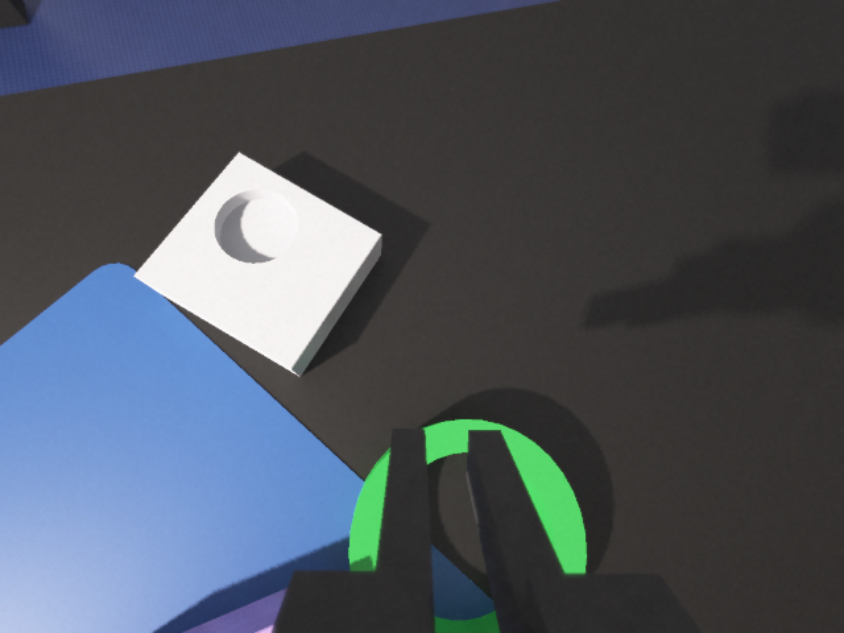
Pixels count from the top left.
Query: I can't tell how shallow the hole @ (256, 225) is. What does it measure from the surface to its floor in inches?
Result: 0.4 inches
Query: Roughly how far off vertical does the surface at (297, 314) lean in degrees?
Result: 90 deg
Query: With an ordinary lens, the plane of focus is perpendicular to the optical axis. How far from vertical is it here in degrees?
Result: 73 deg
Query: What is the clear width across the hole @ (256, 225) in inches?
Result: 1.6 inches
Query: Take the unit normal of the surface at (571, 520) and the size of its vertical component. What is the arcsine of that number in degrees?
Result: 90 deg
